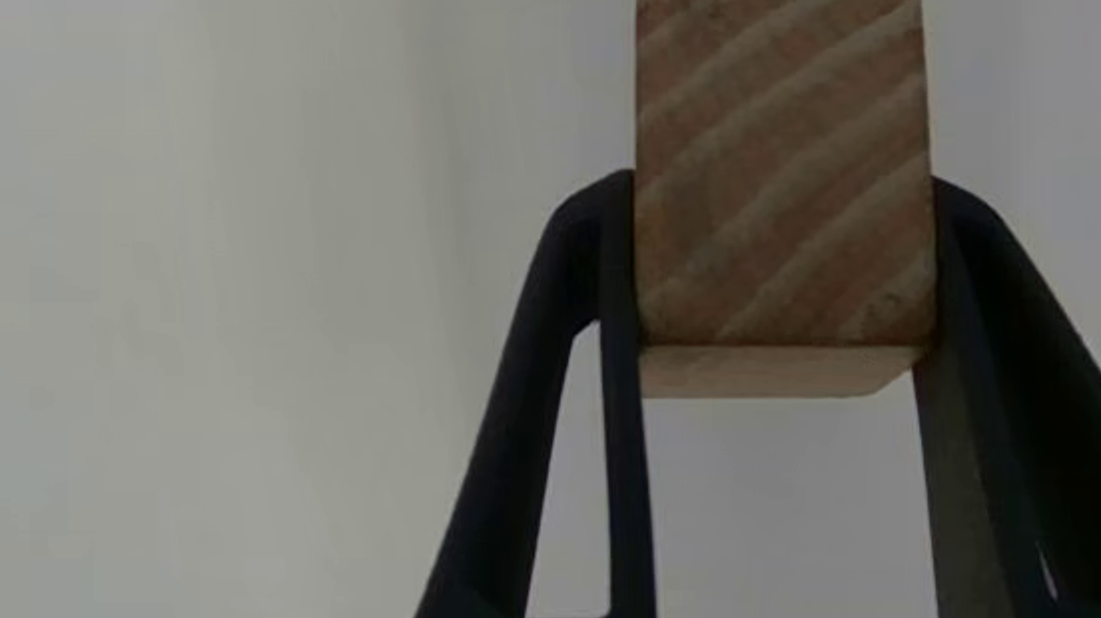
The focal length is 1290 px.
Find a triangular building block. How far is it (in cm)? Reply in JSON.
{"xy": [782, 154], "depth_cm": 10.6}
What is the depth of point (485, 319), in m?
0.293
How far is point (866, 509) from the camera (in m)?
0.336
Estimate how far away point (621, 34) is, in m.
0.267
